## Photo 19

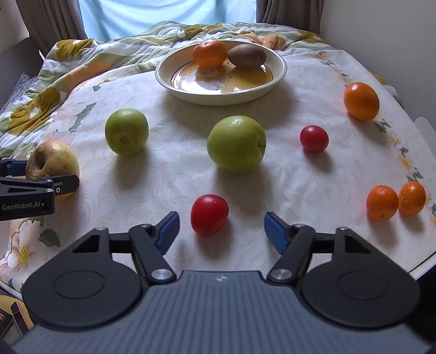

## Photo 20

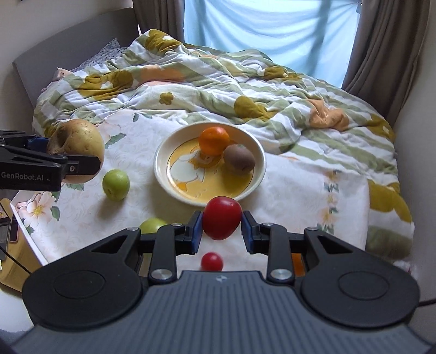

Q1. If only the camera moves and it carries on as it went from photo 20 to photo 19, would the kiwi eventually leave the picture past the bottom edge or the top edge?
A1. The top edge

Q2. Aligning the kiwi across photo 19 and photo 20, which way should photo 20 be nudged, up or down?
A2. Up

